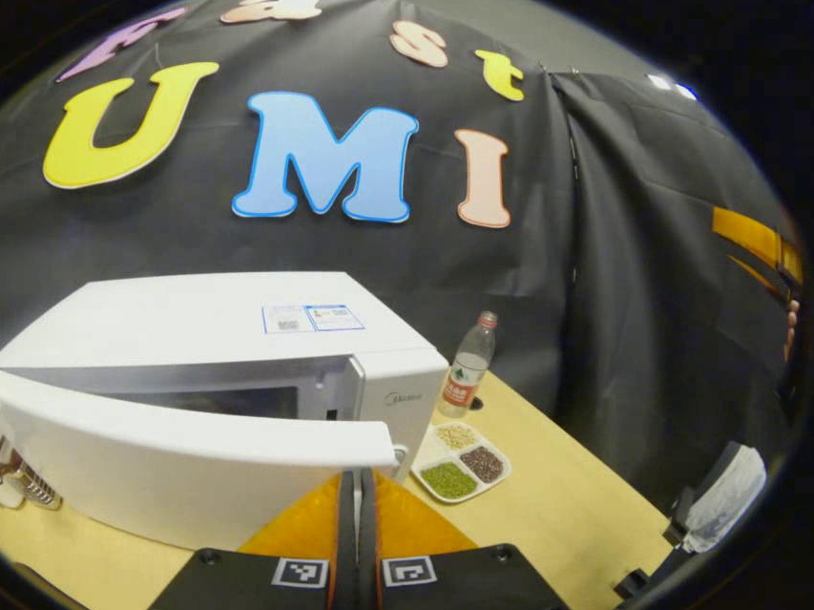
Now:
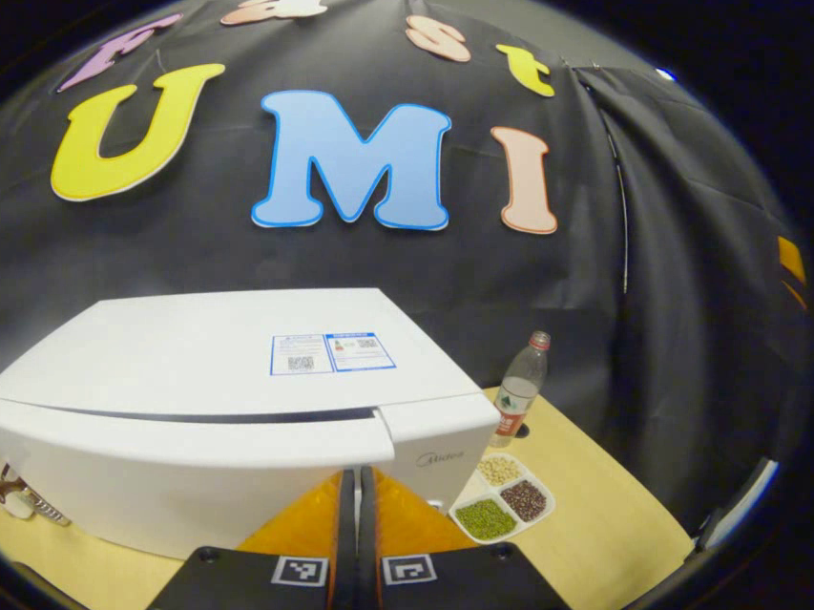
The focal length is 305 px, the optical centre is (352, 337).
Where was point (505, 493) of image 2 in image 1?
[464, 456]
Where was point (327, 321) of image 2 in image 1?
[305, 296]
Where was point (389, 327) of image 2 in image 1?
[358, 301]
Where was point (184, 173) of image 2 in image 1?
[172, 165]
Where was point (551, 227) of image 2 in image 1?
[504, 222]
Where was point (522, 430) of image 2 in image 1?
[475, 402]
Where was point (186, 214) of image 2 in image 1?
[172, 203]
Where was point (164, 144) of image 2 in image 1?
[156, 137]
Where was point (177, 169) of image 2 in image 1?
[166, 161]
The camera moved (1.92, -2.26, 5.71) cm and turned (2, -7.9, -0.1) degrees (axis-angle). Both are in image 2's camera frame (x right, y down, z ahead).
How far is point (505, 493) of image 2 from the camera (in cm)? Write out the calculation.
Match in image 1: (464, 456)
Lens distortion: too large to triangulate
Depth: about 36.1 cm
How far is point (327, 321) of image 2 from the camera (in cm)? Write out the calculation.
Match in image 1: (305, 296)
Lens distortion: small
Corrected for the turn = (305, 296) rotated by (-2, 7.9, 0.1) degrees = (348, 307)
Parallax in x = 348 - 327 = 21 px
Pixels from centre = 348 - 352 = -4 px
Depth = (focal length * move right - pixels from centre * move ahead) / parallax = (305 * 1.92 - (-4) * 5.71) / 21 = (585.6 - (-22.84)) / 21 = 608.44 / 21 = 29.0 cm
